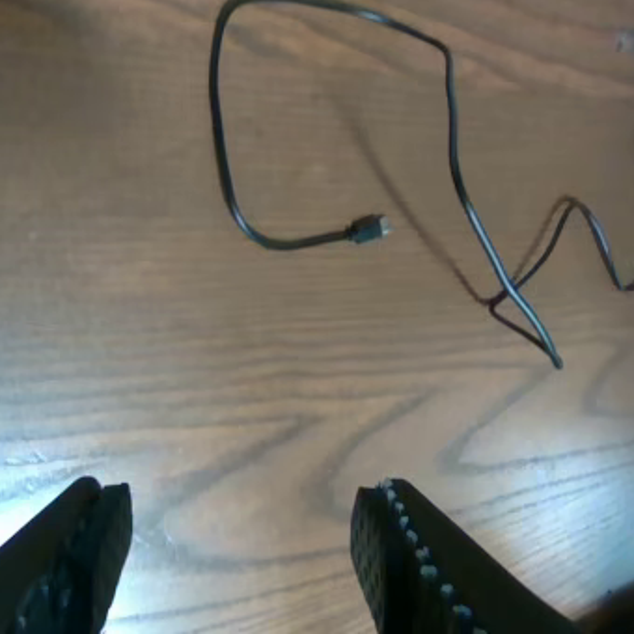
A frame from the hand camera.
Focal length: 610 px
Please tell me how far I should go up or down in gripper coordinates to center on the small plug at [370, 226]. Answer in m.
down 0.035 metres
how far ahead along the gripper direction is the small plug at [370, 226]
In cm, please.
23.6 centimetres
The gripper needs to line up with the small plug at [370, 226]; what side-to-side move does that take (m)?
right 0.068 metres
